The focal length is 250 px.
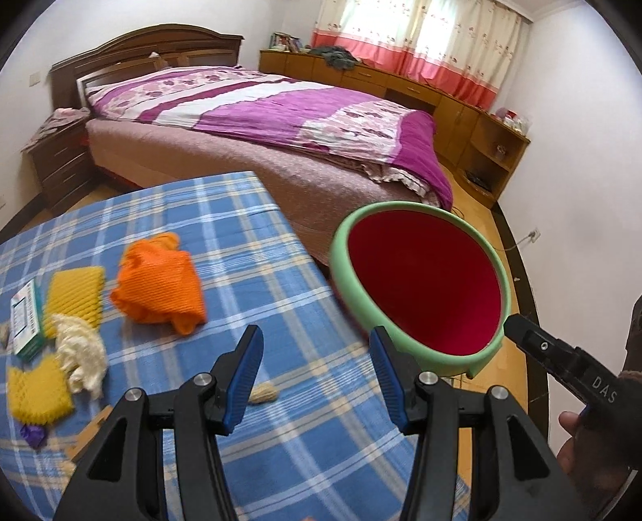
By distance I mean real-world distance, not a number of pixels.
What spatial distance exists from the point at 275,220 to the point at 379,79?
2863 mm

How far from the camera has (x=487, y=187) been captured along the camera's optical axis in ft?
6.628

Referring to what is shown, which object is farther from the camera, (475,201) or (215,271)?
(475,201)

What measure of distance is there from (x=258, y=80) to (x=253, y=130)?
1.330 meters

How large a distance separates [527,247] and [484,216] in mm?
638

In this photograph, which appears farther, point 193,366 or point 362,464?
point 193,366

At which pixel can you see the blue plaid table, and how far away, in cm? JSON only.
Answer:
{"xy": [224, 225], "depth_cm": 28.9}

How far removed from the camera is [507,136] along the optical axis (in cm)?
166.2

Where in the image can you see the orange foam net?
[159, 278]

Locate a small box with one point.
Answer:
(24,323)

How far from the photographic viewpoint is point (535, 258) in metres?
1.114

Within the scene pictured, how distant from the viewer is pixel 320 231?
0.720 meters

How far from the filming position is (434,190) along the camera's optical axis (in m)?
0.605

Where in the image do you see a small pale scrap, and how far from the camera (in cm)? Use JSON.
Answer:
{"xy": [263, 394], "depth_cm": 16.1}

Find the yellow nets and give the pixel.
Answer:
(73, 295)

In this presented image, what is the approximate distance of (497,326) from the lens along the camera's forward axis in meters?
0.239

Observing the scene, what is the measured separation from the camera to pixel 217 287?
226 mm

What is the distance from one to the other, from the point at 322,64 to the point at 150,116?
236.5 centimetres

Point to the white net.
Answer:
[77, 352]

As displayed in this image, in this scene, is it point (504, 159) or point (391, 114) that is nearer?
point (391, 114)

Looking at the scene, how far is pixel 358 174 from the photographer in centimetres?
65.3

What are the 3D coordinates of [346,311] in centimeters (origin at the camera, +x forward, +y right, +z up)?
(23.8, 2.5, -4.9)

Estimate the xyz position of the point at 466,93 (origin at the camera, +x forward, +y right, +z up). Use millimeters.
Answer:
(2142, 1759, 2027)
